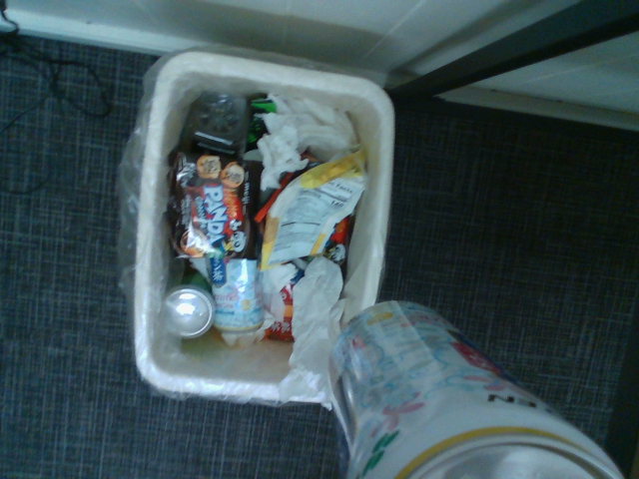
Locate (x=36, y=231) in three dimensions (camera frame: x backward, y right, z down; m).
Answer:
(-0.453, -0.211, -0.002)

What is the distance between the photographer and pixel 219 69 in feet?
1.161

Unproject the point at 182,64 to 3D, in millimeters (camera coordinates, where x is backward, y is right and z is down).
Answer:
(-348, -79, -97)

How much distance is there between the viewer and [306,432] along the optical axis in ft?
1.653

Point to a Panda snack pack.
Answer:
(212, 208)

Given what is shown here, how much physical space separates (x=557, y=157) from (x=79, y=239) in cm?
38.3

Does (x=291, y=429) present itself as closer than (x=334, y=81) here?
No

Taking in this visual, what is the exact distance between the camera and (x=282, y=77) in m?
0.360

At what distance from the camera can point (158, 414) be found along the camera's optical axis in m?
0.488

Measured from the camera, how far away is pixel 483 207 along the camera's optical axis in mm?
501

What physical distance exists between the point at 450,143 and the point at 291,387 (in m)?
0.233

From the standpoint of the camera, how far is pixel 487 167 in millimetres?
495

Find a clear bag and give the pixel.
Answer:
(130, 215)

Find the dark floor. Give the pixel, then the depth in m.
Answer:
[499,249], 0.509 m

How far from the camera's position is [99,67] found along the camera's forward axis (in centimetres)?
43.8

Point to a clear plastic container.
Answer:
[217,124]

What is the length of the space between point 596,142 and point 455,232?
0.135 m

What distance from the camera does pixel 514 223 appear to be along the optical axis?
0.506m

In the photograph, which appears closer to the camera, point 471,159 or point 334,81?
point 334,81

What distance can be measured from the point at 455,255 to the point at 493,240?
3.4cm

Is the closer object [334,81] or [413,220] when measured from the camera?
[334,81]
